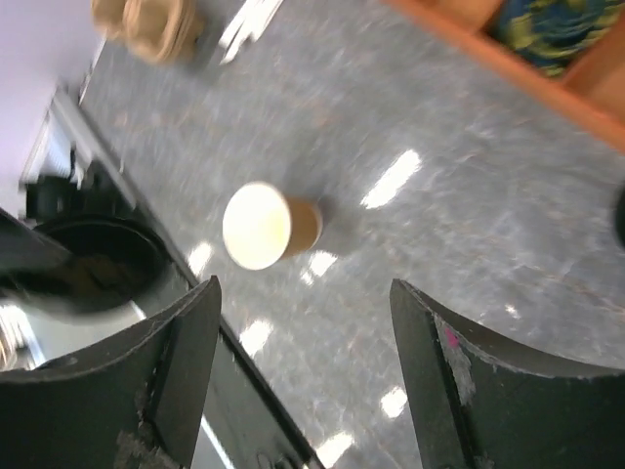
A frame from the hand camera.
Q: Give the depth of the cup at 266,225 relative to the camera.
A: about 39.8 centimeters
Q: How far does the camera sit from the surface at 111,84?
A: about 68.4 centimeters
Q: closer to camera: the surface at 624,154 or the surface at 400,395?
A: the surface at 624,154
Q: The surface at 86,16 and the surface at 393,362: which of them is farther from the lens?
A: the surface at 86,16
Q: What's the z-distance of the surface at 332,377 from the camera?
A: about 46.6 centimeters
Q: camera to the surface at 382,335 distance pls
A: about 43.1 centimeters
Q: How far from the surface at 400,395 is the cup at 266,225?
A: about 23.9 centimeters
